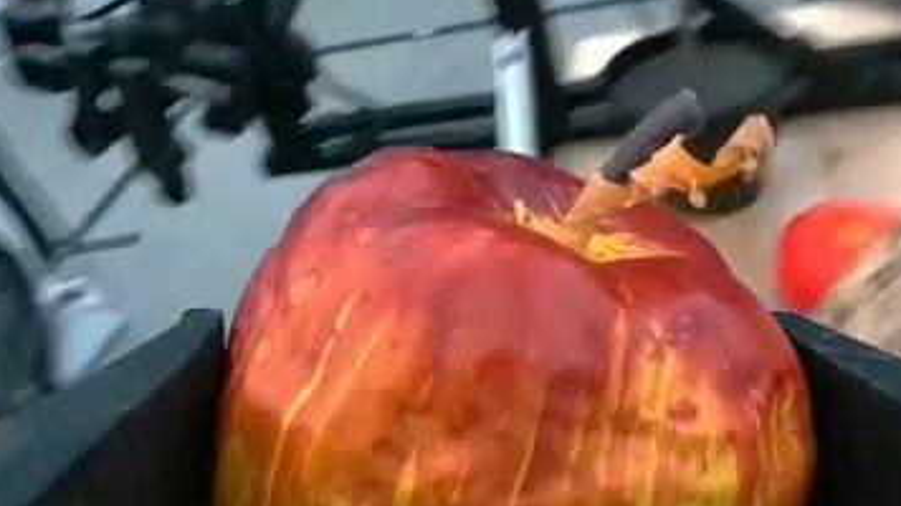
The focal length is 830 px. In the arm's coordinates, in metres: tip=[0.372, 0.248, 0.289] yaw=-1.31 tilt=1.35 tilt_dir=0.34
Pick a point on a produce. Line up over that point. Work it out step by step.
Produce: pixel (520, 446)
Going straight down, the gripper lands at: (506, 343)
Offset right in the picture ~ 0.003 m
Offset up in the picture ~ -0.031 m
Picture right, in the arm's axes = (cos(yaw), sin(yaw)) = (cos(-1.31), sin(-1.31)) = (0.258, -0.966)
Picture up, in the arm's axes = (-sin(yaw), cos(yaw)) = (0.966, 0.258)
Move = offset right * picture right + offset up * picture up = 0.003 * (0.258, -0.966) + (-0.031) * (0.966, 0.258) = (-0.029, -0.011) m
Target = tip + move = (0.372, 0.248) + (-0.029, -0.011) = (0.343, 0.237) m
Distance to move = sqrt((-0.029)**2 + (-0.011)**2) = 0.031 m
Lined up to begin with (within 0.02 m)? 0.031 >= 0.02, so no
